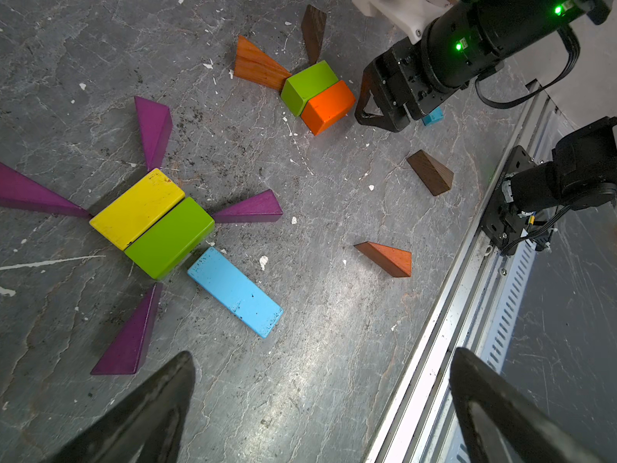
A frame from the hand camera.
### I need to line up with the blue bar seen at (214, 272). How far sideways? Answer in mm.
left 93

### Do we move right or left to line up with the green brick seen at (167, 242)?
left

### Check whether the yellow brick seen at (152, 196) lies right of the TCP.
No

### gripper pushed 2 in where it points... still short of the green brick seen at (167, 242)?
Yes

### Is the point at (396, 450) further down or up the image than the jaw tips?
Down

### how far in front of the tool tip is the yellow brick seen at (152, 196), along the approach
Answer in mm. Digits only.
127

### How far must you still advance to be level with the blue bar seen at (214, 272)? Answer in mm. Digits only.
117

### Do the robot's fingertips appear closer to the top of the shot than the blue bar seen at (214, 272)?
No

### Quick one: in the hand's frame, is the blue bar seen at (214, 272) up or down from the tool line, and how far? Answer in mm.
down 49

